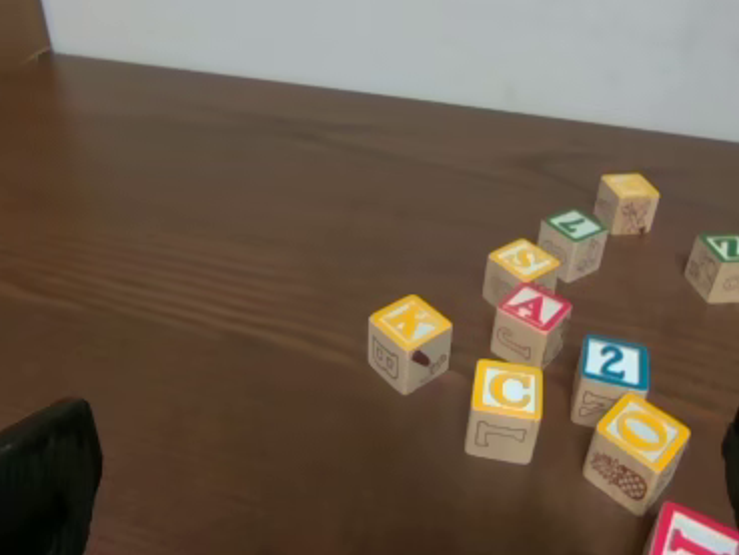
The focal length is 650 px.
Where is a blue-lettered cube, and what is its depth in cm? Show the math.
Position in the image: (613, 369)
Edges: (575, 377), (648, 391)
Size in the image = √((648 - 575)² + (391 - 377)²) = 74 px
Real size ≈ 3.1 cm
Distance from the camera = focal length · real size / size in the image = 650 · 3.1 / 74 = 27.2 cm
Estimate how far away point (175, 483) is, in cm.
26.7
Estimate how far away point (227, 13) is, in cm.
63.7
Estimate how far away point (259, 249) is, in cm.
40.9
